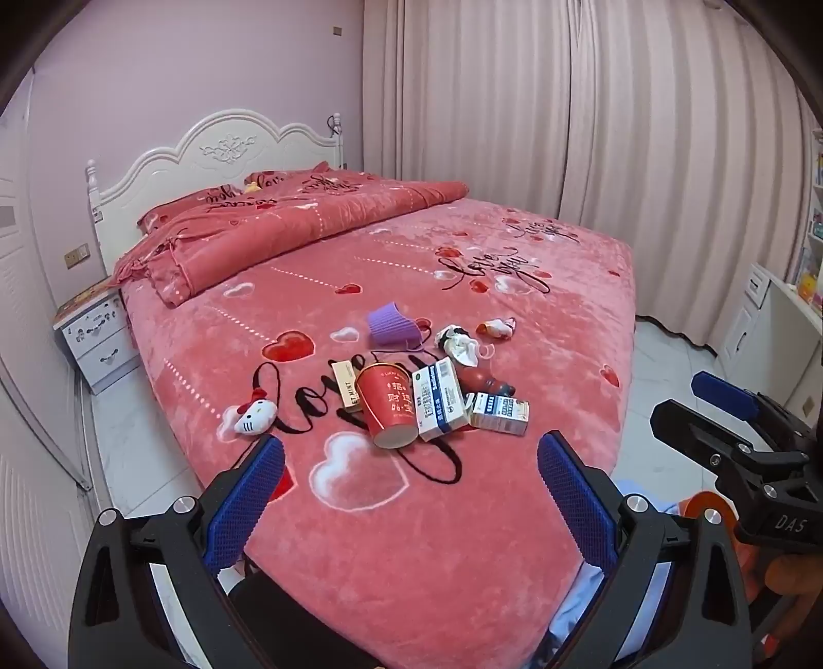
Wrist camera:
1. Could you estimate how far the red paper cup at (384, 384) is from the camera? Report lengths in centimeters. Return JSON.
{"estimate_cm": 34.5}
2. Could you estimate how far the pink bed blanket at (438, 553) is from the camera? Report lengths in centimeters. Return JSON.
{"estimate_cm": 24.4}
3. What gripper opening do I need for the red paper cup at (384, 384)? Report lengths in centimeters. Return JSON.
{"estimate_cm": 5.6}
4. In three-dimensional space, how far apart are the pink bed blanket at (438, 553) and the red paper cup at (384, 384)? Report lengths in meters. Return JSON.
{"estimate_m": 0.186}
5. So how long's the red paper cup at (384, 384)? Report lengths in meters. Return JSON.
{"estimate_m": 0.098}
